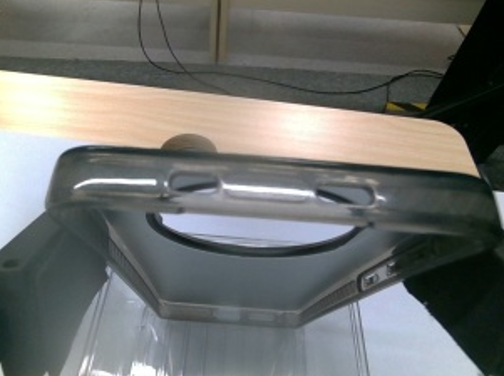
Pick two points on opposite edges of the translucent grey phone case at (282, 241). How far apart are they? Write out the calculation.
True span ≈ 7.2 cm
Opposite edges: (67, 227), (470, 255)
Span in pixels = √((470 − 67)² + (255 − 227)²) = 404 px
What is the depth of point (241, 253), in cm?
9.5
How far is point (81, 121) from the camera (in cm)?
33.4
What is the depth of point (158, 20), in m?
1.695
